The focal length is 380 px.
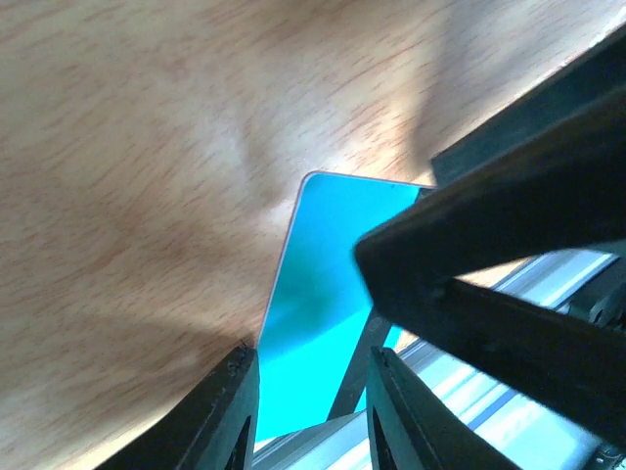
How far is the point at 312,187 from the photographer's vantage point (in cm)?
8.1

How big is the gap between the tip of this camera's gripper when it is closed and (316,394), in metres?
0.029

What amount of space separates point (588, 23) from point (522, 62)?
2.5 centimetres

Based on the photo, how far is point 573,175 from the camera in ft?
0.110

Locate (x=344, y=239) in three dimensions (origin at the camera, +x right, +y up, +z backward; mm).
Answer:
(8, -2, -93)

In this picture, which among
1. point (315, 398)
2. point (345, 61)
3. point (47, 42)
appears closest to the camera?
point (47, 42)

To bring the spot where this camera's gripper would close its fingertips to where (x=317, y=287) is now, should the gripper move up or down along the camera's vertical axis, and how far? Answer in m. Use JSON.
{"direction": "up", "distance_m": 0.020}

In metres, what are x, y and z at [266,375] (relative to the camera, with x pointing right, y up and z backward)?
(-0.012, -0.039, -0.103)

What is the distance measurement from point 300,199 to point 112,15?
1.76 inches

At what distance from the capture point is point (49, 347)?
0.068m

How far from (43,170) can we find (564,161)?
0.214 ft

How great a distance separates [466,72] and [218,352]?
0.088 m

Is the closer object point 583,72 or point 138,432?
point 583,72

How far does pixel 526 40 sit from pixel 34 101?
0.104 meters

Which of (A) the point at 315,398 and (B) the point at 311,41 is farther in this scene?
(A) the point at 315,398

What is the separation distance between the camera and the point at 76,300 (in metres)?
0.067

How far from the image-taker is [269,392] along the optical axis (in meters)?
0.107

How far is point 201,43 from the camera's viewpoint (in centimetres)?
5.8

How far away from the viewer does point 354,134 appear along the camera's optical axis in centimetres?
8.1

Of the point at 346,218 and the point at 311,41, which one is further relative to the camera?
the point at 346,218

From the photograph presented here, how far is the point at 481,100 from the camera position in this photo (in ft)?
0.313

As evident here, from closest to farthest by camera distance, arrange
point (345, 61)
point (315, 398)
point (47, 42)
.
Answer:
point (47, 42) < point (345, 61) < point (315, 398)

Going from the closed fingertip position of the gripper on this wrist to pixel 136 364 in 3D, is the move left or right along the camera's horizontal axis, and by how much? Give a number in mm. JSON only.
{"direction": "left", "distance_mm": 37}

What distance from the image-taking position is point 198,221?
0.235ft

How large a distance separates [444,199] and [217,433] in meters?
0.054

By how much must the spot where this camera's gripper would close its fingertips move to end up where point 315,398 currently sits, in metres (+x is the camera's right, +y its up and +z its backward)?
(0.001, -0.018, -0.025)

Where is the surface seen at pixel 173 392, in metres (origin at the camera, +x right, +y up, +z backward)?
(-0.032, -0.037, -0.089)
